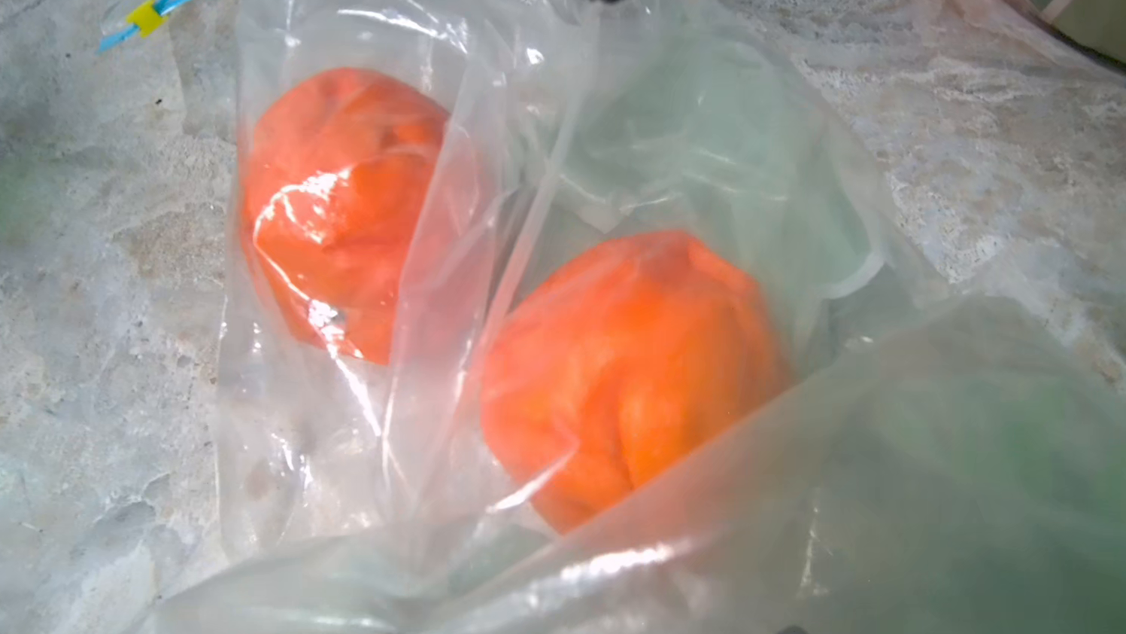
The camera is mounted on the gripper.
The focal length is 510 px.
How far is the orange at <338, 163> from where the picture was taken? The orange at <338, 163> sits about 6.1 in away.
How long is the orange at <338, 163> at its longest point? Looks like 3.5 in.
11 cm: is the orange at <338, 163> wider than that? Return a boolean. False
